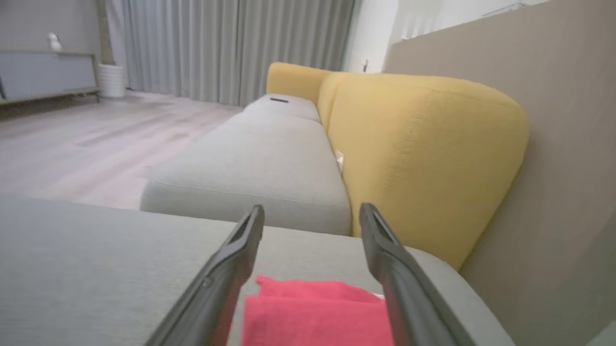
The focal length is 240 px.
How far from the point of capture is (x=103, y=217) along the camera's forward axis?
0.38m

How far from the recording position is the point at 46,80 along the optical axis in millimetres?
1853

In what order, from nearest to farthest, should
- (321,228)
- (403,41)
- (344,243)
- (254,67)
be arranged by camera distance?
(344,243), (321,228), (403,41), (254,67)

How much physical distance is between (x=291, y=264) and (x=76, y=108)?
3013mm

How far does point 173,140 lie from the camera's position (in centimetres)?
181.0

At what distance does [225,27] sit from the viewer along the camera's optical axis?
3127 mm

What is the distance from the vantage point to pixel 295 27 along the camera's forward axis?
3.15 m

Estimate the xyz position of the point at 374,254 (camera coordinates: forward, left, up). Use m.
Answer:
(0.085, -0.024, -0.023)

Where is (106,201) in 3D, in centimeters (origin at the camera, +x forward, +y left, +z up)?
(100.6, 87.7, -4.0)

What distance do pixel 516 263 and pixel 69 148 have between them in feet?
7.13

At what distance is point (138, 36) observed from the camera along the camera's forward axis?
314.8cm

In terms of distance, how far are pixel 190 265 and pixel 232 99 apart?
3678 millimetres

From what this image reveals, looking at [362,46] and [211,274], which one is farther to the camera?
[362,46]

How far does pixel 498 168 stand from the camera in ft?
1.63

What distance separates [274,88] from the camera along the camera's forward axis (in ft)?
8.89

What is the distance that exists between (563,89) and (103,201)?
60.26 inches

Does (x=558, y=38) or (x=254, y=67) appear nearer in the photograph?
(x=558, y=38)

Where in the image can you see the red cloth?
(313, 317)
